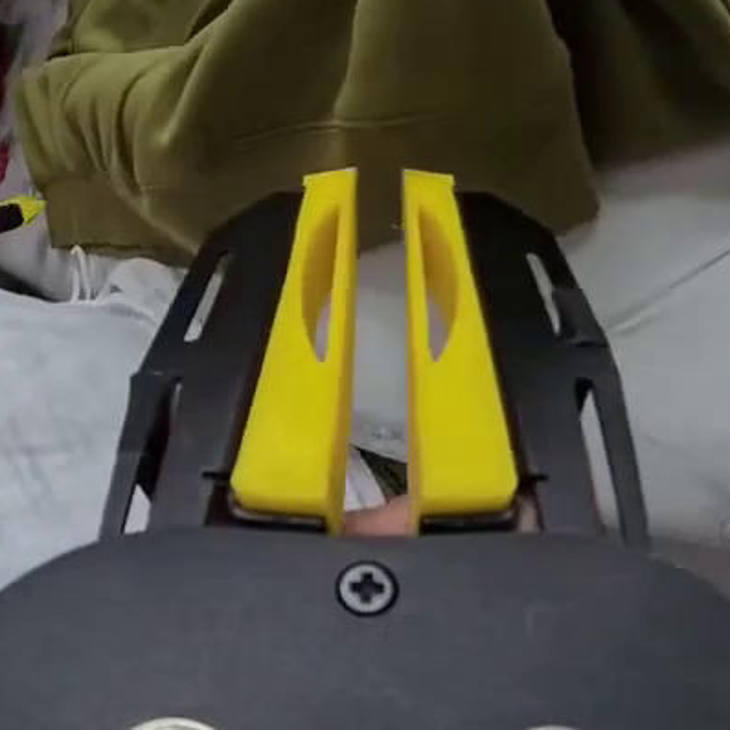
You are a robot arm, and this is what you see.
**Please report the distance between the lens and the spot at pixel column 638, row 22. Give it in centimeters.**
14.6

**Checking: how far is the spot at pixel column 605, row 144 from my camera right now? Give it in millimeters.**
192

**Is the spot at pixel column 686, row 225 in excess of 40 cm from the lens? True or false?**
False

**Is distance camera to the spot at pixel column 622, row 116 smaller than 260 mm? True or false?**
True

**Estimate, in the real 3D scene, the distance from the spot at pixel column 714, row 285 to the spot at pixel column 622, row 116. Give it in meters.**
0.080

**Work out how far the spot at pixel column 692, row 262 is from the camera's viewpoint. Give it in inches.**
7.5

